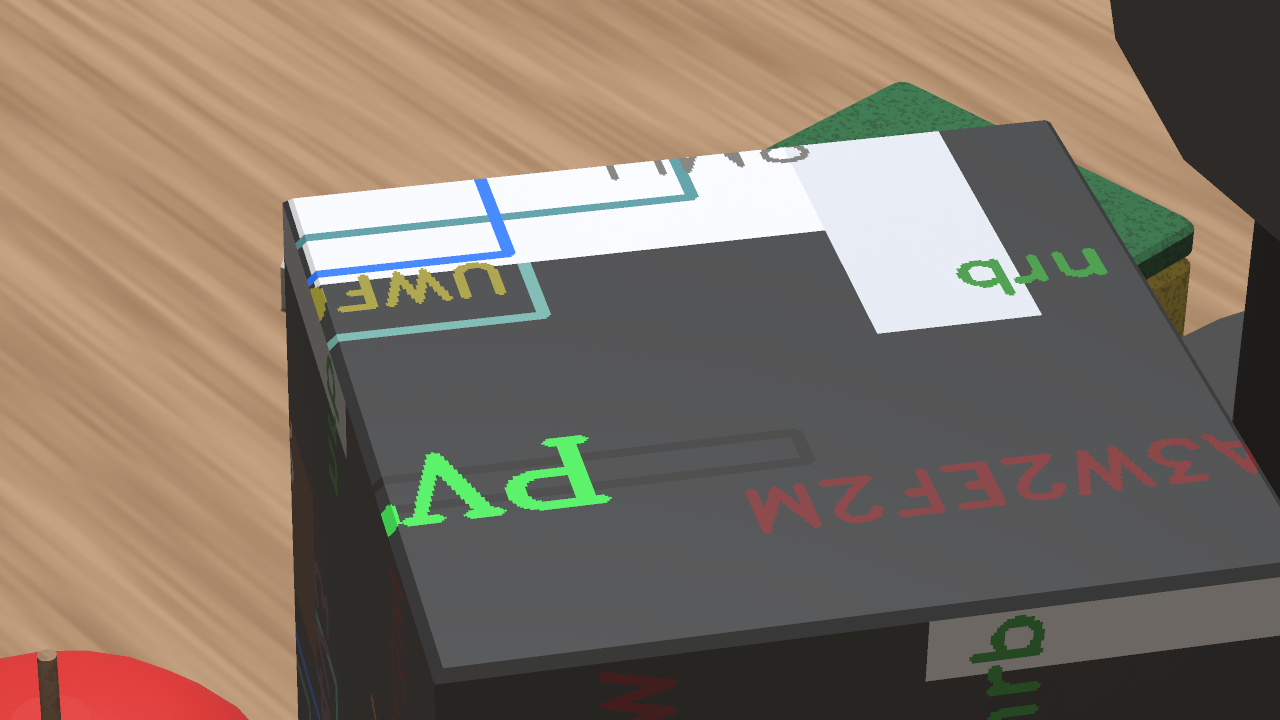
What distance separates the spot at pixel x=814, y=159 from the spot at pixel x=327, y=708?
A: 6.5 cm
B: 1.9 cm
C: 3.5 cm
A
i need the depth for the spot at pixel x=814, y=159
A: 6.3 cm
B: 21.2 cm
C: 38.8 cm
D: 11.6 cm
C
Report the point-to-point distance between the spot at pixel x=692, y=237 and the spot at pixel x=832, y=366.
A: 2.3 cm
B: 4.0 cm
A
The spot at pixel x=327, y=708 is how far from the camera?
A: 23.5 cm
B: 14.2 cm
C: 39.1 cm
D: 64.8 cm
C
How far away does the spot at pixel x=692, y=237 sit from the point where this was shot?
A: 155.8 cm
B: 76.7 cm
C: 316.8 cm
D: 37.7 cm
D
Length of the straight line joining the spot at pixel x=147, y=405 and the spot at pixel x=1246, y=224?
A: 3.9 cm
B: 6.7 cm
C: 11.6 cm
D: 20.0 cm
D
